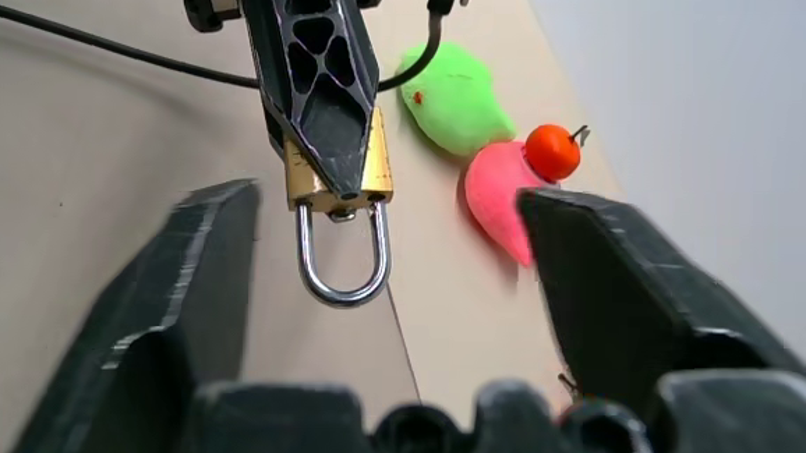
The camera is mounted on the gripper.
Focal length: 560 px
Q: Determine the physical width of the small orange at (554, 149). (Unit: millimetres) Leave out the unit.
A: 42
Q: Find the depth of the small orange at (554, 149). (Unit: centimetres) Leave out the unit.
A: 38.7
